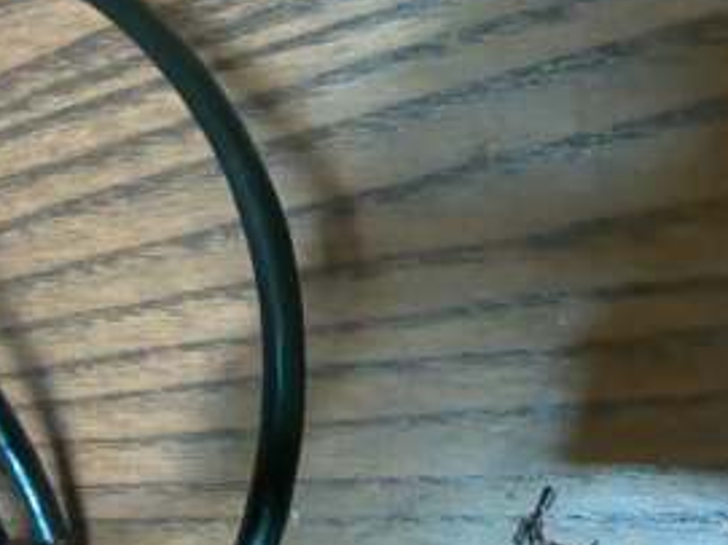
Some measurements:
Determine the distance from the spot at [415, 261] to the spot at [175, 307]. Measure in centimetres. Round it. Roughly 4 cm.
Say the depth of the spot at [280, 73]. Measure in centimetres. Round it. That's 11 cm.
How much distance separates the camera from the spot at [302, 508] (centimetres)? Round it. About 13 cm from the camera.
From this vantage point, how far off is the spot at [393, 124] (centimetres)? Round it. About 11 cm.
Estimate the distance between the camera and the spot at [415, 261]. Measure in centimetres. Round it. Its depth is about 11 cm.
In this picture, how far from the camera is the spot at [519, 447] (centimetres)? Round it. Maybe 12 cm.
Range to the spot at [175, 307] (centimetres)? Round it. I'd estimate 13 cm.
